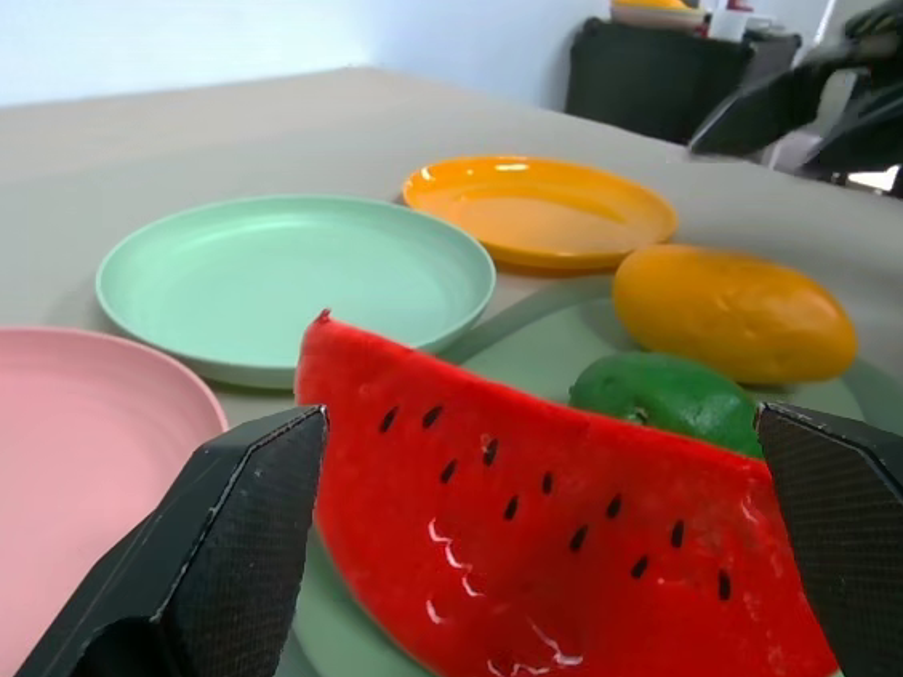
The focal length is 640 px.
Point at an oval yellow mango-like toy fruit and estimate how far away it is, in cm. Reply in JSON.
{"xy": [748, 316], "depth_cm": 26.9}
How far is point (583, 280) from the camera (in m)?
0.378
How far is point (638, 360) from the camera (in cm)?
22.7
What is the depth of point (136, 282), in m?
0.322
